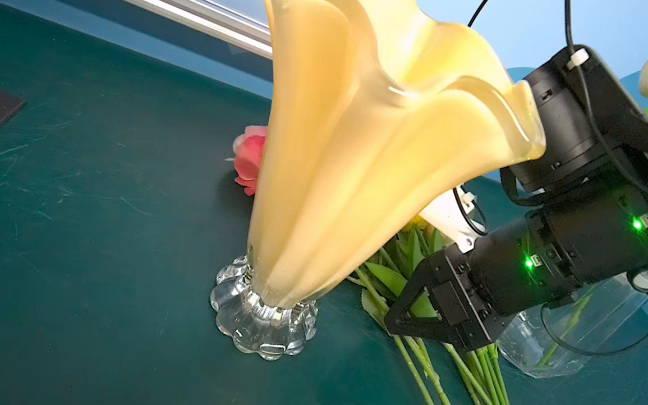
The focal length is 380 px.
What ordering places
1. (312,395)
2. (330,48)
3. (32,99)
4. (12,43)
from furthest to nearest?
(12,43) → (32,99) → (312,395) → (330,48)

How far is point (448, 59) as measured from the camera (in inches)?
8.46

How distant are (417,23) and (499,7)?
41.4cm

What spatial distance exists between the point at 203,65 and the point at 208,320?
0.33m

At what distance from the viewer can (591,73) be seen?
0.644 feet

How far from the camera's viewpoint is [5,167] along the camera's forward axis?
281mm

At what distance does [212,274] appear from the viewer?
298mm

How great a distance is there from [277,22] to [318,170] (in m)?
0.06

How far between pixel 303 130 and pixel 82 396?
188mm

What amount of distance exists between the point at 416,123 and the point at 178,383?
0.21 meters

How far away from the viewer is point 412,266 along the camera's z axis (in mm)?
361

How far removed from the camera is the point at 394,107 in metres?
0.14

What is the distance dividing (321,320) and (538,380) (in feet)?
0.82

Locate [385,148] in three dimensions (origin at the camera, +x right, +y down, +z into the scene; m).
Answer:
(0.026, -0.021, 0.161)

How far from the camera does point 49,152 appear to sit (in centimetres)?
30.6

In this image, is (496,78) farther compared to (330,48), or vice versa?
(496,78)

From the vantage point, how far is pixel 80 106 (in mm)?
352

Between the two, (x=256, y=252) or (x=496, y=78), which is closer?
(x=496, y=78)

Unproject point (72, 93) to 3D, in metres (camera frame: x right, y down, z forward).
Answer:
(-0.235, -0.095, 0.357)

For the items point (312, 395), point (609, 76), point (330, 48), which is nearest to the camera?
point (330, 48)

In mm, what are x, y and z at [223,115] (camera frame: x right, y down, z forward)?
(-116, -93, 437)

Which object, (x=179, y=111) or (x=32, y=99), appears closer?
(x=32, y=99)

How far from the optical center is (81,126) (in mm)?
337
